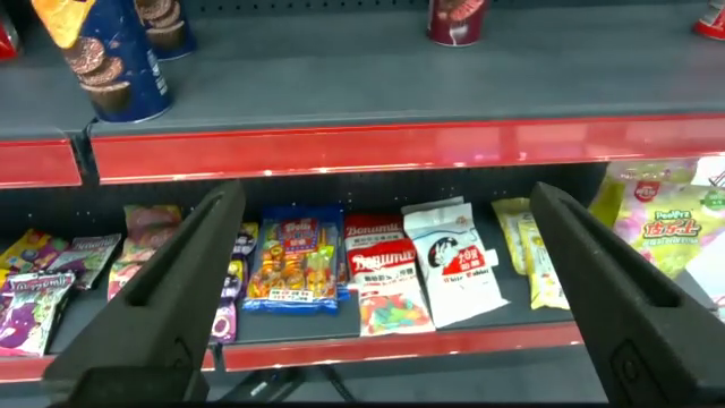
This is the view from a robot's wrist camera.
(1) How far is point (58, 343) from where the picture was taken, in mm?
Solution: Close to 634 mm.
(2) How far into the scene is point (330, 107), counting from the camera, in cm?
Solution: The camera is 33.8 cm from point (330, 107).
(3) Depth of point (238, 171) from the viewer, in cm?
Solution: I'd say 32.5 cm.
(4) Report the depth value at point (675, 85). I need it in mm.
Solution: The depth is 362 mm.
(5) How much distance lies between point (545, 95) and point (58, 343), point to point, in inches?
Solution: ~32.4 in
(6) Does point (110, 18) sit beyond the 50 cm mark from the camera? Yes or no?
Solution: No
